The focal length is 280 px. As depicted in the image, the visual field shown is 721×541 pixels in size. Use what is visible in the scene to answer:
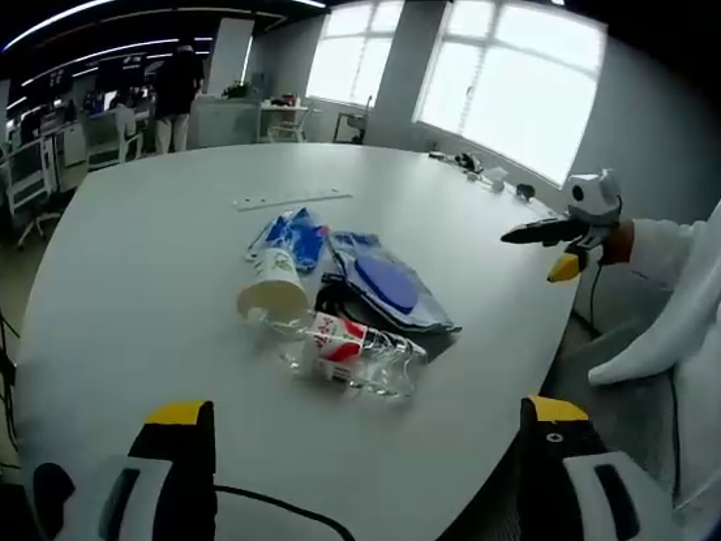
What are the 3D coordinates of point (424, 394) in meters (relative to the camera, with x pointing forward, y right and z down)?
(0.263, 0.067, 0.130)

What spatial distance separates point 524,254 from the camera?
0.660 meters

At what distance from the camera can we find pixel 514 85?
1.806 metres

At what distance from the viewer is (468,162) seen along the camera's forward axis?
5.605ft

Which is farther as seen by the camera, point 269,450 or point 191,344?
point 191,344

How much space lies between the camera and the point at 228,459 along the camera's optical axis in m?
0.165

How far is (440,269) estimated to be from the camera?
48.0 centimetres

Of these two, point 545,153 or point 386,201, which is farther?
point 545,153

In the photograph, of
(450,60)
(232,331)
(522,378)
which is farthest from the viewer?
(450,60)

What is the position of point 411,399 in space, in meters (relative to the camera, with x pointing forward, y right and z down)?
(0.256, 0.052, 0.131)

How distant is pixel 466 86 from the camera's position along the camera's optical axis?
7.092ft

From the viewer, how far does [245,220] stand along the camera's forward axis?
0.467 m

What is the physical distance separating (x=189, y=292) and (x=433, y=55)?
3.199 metres

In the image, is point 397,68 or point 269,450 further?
point 397,68

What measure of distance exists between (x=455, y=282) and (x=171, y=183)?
2.293 ft

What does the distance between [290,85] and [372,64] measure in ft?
6.802

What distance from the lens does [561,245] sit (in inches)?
34.50

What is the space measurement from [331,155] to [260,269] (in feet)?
2.767

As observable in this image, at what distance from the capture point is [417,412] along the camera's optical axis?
24.4cm

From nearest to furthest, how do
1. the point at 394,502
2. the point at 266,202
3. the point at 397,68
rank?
the point at 394,502 → the point at 266,202 → the point at 397,68

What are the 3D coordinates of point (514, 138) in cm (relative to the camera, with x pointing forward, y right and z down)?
(201.2, 138.3, -121.7)

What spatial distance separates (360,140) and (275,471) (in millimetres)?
3238

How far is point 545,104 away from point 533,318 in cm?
236.6
